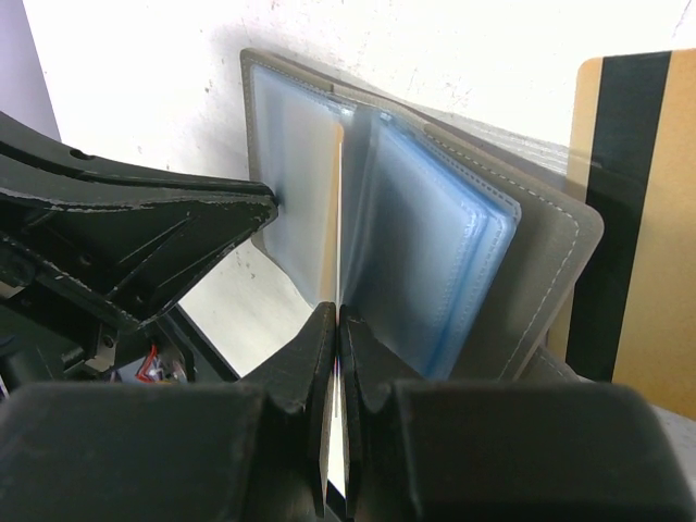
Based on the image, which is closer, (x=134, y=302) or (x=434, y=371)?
(x=434, y=371)

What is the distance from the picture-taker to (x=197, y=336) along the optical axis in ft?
1.296

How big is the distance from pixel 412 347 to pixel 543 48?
0.281ft

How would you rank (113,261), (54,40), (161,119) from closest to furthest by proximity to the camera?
(113,261)
(161,119)
(54,40)

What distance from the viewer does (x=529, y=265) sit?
11.2 centimetres

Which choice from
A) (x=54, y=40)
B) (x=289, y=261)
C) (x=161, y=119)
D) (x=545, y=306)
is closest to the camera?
(x=545, y=306)

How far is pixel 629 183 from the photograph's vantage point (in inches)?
3.91

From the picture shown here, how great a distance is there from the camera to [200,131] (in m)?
0.252

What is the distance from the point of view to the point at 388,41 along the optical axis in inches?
5.36

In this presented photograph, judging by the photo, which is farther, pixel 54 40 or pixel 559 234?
pixel 54 40

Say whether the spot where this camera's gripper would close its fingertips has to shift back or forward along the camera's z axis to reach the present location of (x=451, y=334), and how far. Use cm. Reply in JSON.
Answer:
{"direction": "back", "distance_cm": 3.9}

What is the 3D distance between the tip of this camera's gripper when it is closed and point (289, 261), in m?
0.066

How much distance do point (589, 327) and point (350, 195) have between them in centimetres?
8.6

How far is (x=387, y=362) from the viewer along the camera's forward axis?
9.2cm

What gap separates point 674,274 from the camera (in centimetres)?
9.8

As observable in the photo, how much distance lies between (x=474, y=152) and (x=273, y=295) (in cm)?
16.0

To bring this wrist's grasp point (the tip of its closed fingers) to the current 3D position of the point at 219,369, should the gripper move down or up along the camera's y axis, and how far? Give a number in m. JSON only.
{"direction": "down", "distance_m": 0.077}

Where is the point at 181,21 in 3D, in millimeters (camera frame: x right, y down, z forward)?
(-89, -128, 228)

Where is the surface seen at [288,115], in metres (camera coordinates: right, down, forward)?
(-0.023, -0.057, 0.170)

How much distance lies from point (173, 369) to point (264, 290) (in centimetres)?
24.4

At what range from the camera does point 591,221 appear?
0.335ft

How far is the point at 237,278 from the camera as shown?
28.2 cm

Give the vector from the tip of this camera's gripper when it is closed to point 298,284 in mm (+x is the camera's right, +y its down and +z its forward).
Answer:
(-20, -7, 56)

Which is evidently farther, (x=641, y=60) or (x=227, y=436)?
(x=641, y=60)

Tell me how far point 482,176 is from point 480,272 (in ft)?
0.107

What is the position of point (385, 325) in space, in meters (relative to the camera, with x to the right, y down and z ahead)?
(0.013, 0.021, 0.138)

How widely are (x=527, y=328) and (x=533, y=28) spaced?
0.255ft
